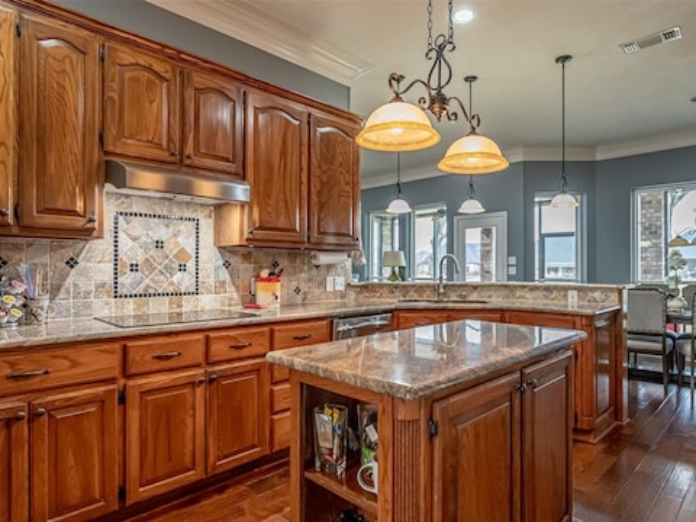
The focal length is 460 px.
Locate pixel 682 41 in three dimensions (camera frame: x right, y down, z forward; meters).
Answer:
(2.64, -1.73, 3.52)

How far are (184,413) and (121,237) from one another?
1149 millimetres

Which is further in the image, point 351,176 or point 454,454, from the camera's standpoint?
point 351,176

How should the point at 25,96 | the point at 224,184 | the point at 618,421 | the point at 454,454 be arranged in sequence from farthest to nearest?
the point at 618,421
the point at 224,184
the point at 25,96
the point at 454,454

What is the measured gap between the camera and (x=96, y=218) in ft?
8.07

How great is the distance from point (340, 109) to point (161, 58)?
145 centimetres

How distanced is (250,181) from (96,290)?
1.14m

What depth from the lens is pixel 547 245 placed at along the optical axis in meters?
6.82

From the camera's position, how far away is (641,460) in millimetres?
2827

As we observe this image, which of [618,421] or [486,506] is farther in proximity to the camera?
[618,421]

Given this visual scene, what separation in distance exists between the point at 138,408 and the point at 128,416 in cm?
6

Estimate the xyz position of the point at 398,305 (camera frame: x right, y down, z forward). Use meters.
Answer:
(0.41, 0.36, 3.68)

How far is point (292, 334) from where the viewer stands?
2875 millimetres

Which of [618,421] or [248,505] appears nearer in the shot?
[248,505]

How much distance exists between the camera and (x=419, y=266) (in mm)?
8487

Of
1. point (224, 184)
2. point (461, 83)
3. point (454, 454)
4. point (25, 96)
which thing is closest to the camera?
point (454, 454)

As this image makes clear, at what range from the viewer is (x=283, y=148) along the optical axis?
10.8 feet

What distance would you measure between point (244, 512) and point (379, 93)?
12.7 ft

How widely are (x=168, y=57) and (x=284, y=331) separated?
5.78ft

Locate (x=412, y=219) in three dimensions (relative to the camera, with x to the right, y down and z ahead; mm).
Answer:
(1218, -776, 8507)

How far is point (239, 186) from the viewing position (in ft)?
9.68

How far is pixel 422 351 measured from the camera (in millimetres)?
1602

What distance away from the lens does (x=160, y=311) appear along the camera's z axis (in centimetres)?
292
